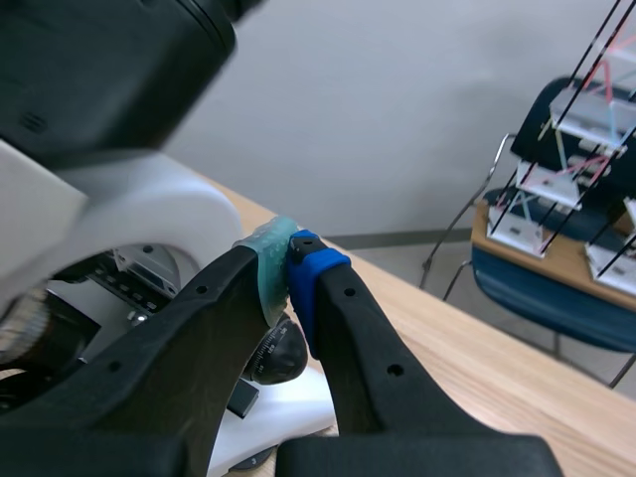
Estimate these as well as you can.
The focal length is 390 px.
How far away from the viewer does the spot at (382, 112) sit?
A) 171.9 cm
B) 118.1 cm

B

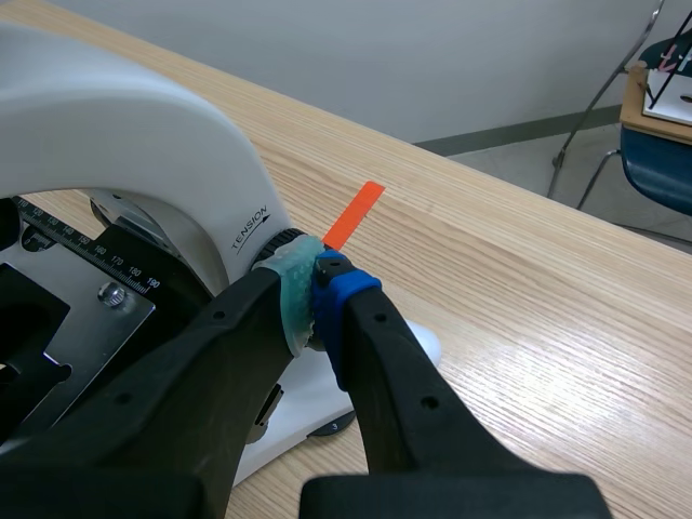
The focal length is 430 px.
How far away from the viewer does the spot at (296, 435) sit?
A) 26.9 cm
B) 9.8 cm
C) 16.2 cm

A

